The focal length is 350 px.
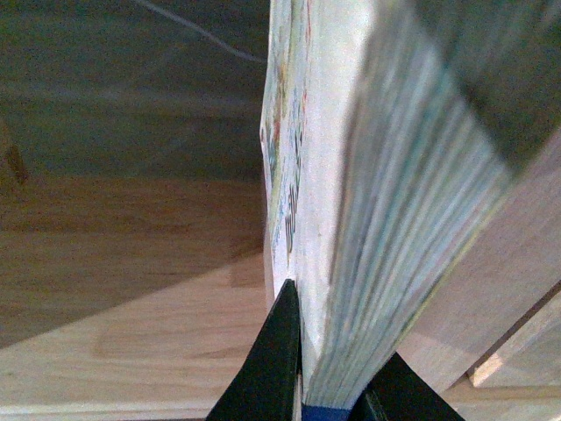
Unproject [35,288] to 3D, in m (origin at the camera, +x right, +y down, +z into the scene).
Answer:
(-0.242, 0.072, 0.340)

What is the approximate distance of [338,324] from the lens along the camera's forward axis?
0.063 metres

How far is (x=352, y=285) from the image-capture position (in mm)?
60

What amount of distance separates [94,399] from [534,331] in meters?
0.323

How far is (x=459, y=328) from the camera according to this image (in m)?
0.213

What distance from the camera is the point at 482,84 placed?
0.157ft

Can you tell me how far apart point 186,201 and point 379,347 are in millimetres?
427

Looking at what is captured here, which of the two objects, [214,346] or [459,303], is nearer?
[459,303]

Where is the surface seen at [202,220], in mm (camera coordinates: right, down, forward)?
(-98, 7, 436)

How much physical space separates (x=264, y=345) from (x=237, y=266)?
317mm

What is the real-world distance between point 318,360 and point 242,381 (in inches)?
0.59

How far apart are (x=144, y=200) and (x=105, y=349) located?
0.210 m

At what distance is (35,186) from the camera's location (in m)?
0.460

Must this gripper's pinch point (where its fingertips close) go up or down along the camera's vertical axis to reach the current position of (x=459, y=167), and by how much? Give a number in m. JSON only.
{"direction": "up", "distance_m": 0.029}

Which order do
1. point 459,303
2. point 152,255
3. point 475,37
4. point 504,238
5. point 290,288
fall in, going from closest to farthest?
1. point 475,37
2. point 290,288
3. point 504,238
4. point 459,303
5. point 152,255

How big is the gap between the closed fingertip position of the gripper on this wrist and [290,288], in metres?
0.010

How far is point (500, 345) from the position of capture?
0.781ft

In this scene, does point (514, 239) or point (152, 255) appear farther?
point (152, 255)

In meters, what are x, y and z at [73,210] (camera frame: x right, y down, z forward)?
(-0.257, -0.005, 0.430)

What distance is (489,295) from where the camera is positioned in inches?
7.48

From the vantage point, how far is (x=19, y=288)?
1.111 ft

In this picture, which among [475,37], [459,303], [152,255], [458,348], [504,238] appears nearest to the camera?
[475,37]

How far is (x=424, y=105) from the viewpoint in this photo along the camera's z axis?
49mm

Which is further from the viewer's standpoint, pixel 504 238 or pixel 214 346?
pixel 214 346

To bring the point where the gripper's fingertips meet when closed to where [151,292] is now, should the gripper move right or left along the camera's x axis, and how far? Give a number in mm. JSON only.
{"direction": "left", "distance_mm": 137}

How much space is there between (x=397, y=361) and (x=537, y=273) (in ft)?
0.519

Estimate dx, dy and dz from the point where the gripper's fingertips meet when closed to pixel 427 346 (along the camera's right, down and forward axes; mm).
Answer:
(87, 63, 125)
